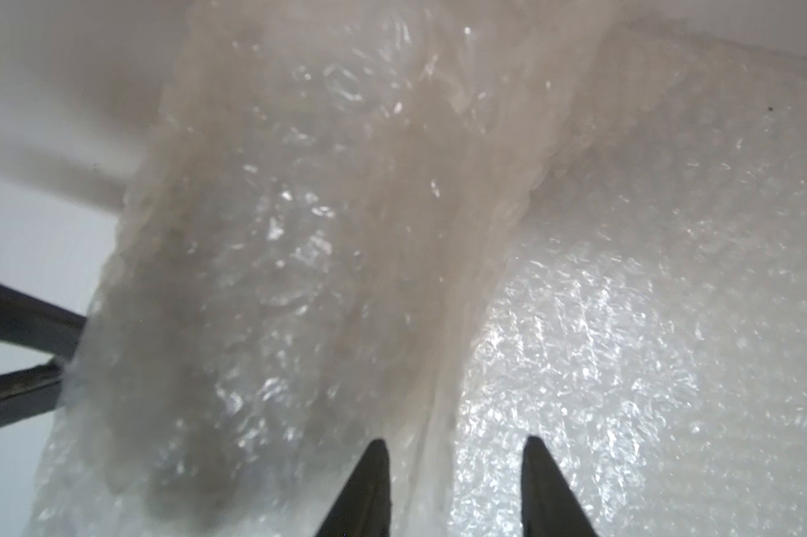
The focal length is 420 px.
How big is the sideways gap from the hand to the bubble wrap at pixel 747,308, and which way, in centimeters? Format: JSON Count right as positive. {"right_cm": 12.1}
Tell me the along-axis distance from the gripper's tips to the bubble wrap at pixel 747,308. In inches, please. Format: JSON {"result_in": 3.0}
